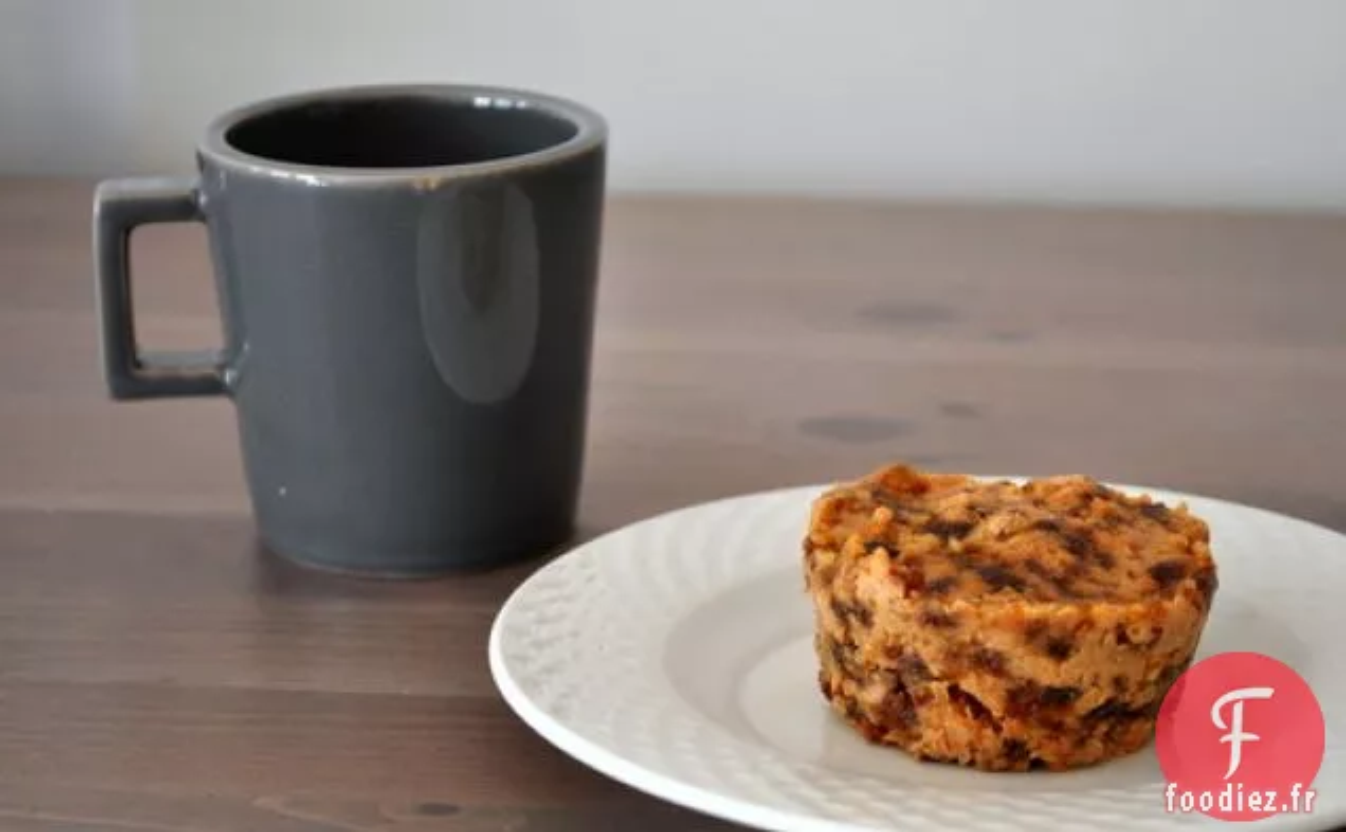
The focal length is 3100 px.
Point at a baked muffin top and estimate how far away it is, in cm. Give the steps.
Location: (1014, 538)
Edges: (815, 517), (1209, 555)
Size in the image = sqrt((1209 - 815)^2 + (555 - 517)^2) = 396 px
Physical size: about 7.3 cm
Distance from the camera = focal length * physical size / size in the image = 3100 * 7.3 / 396 = 57.1 cm
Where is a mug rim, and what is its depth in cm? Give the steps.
Location: (401, 176)
Edges: (197, 147), (604, 125)
Size in the image = sqrt((604 - 197)^2 + (147 - 125)^2) = 408 px
Physical size: about 8.6 cm
Distance from the camera = focal length * physical size / size in the image = 3100 * 8.6 / 408 = 65.3 cm
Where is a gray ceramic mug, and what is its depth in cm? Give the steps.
Location: (386, 318)
Edges: (301, 94), (483, 564)
Size in the image = sqrt((483 - 301)^2 + (564 - 94)^2) = 504 px
Physical size: about 10.4 cm
Distance from the camera = focal length * physical size / size in the image = 3100 * 10.4 / 504 = 64.0 cm
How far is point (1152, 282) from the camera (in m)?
0.867
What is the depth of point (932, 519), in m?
0.583
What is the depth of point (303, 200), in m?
0.625
